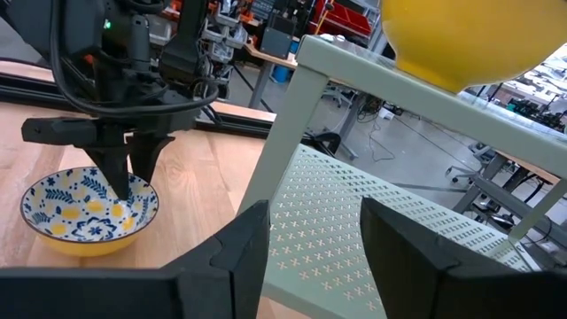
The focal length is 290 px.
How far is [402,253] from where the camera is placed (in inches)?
2.88

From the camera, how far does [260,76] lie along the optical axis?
2.637 m

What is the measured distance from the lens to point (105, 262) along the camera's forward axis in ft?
0.986

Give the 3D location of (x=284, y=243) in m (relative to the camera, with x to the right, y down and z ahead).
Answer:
(0.000, 0.058, 0.204)

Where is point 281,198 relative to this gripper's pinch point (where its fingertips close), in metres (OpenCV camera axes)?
(-0.013, 0.013, 0.139)

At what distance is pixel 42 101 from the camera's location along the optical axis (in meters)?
0.482

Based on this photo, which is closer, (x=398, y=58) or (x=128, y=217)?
(x=398, y=58)

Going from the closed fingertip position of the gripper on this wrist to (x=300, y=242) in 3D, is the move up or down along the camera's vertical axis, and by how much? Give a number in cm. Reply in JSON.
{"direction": "down", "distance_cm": 4.1}

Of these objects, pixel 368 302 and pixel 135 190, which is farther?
pixel 135 190

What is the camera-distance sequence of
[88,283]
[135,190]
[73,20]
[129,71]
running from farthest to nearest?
[135,190]
[129,71]
[73,20]
[88,283]

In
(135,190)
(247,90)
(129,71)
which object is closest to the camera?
(129,71)

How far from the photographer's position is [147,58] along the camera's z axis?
0.306 meters

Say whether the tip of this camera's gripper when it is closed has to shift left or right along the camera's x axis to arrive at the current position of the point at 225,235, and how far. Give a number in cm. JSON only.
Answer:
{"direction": "left", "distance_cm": 2.6}

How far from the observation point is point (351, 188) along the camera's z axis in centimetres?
31.5

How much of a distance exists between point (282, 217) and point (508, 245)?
29.3 centimetres

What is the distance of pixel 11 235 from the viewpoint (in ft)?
0.947

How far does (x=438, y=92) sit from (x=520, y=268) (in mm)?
280

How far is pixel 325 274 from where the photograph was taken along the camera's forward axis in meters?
0.194

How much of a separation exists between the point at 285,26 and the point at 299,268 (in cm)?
230.9

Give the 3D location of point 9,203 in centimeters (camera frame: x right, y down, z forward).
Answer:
(-31.0, 4.7, 31.7)

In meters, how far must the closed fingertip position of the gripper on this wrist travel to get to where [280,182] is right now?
0.045

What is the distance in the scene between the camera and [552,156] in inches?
5.03

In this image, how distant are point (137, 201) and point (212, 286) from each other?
32.1 centimetres

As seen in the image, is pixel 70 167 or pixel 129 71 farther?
pixel 70 167

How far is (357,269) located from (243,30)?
218.0 cm

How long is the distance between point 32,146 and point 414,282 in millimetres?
517

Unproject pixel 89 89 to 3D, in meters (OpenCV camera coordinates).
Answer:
(-0.200, -0.075, 0.289)
